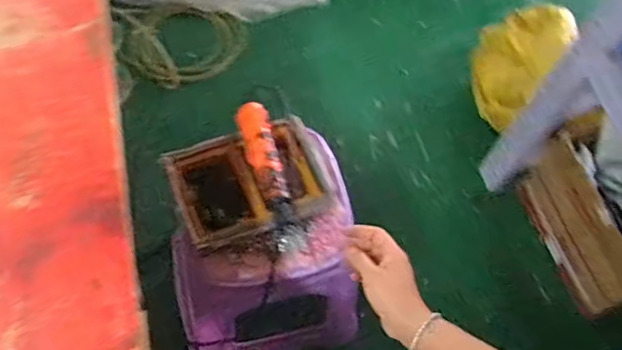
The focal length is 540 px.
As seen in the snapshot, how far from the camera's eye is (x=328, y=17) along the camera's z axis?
1779 millimetres

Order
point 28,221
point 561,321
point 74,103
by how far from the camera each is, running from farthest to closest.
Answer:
point 561,321 → point 74,103 → point 28,221

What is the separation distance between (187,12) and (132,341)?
4.593 feet

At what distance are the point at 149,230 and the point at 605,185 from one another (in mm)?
1133

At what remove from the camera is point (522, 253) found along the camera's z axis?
1.48m

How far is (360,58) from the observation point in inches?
69.16

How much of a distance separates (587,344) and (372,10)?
3.751 feet

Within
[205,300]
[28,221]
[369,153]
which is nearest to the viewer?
[28,221]

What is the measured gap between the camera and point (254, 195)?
900 millimetres

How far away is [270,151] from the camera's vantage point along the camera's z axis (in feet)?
3.00

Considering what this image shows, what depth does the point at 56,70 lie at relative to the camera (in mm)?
673

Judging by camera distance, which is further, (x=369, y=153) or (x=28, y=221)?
(x=369, y=153)

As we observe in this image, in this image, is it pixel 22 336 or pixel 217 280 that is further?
pixel 217 280

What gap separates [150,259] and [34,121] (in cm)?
73.8

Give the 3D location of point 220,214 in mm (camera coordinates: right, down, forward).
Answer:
(-149, 66, 895)

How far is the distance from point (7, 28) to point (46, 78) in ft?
0.34

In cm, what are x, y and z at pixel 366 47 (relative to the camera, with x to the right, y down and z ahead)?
(17.9, -41.4, 177.3)

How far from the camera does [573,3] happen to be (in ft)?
8.04

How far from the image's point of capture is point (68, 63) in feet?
2.23

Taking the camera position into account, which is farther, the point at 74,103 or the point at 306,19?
the point at 306,19

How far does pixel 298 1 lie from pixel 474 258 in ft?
3.20

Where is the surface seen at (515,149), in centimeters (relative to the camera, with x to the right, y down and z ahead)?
(56.8, -7.0, 153.1)

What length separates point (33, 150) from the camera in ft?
2.02
